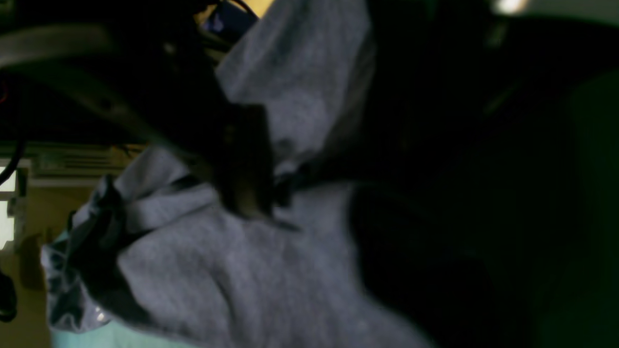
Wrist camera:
Query: Say the depth of the spot at (589,323). Answer in centimeters. Just the number.
Result: 7.1
Query: Tell me the distance from the viewpoint to the spot at (607,12). Answer in centimeters. Just the number.
Result: 7.1
Query: What's the depth to the spot at (33,223)? Answer in centimeters. Just the number.
Result: 198.9
Query: In terms of distance to the camera, which is greater: the spot at (616,72) or the spot at (242,75)?
Result: spot at (242,75)
Query: distance from camera to the spot at (617,234)? Answer in centimeters. Just the number.
Result: 6.9
Query: Has the spot at (545,258) got more than 19 centimetres of space between it and the camera? (yes/no)
Result: no
